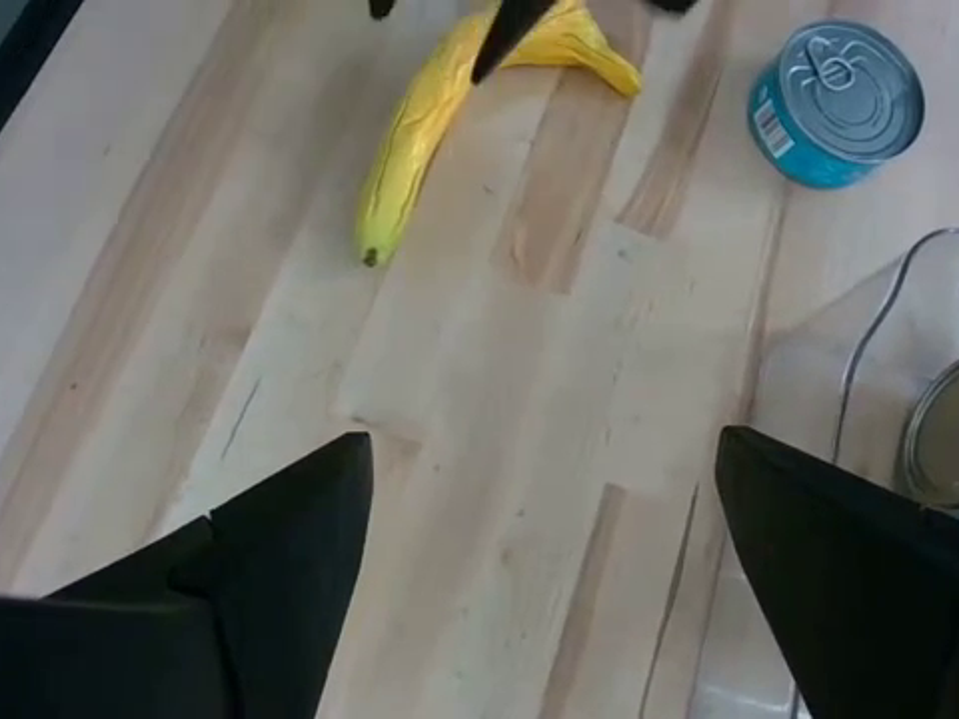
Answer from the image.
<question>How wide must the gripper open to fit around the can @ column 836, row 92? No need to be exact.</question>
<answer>Approximately 4 inches.</answer>
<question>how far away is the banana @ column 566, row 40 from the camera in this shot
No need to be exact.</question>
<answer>Approximately 13 inches.</answer>
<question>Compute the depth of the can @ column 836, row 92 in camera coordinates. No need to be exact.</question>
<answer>Approximately 13 inches.</answer>
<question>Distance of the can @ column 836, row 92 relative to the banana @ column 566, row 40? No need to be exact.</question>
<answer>Approximately 6 inches.</answer>
